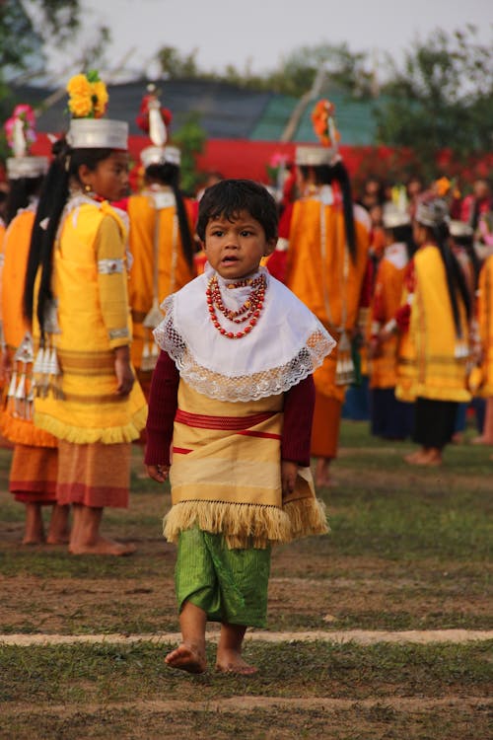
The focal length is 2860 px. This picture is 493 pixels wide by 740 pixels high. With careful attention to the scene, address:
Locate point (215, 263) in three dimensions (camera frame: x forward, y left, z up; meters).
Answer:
(8.62, 0.09, 0.32)

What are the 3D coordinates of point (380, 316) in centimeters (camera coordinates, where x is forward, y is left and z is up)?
(2556, -119, 48)

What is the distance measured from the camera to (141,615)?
10.4m

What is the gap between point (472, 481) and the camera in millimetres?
20281

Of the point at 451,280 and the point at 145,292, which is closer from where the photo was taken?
the point at 145,292

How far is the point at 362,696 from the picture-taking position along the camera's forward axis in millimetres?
8219

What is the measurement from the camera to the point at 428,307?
22406 millimetres

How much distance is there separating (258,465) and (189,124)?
37320 millimetres

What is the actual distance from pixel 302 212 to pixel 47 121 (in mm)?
31295

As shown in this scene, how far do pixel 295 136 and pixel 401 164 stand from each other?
112 inches

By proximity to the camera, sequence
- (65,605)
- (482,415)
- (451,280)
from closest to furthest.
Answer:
(65,605) < (451,280) < (482,415)

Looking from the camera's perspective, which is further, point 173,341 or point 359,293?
point 359,293

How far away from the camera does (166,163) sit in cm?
1880

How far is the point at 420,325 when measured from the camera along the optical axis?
74.1 ft

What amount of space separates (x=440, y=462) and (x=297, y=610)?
38.6ft

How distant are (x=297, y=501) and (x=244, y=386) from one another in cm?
53

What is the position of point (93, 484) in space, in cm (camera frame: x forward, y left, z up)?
(1296, 69, -52)

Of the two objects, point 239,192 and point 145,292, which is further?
point 145,292

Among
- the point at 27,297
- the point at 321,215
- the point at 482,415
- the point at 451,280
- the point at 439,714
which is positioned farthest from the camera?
the point at 482,415

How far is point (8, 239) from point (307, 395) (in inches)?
240

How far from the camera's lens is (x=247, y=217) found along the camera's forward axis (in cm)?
855

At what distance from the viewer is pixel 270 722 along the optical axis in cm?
754

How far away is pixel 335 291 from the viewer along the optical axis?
739 inches
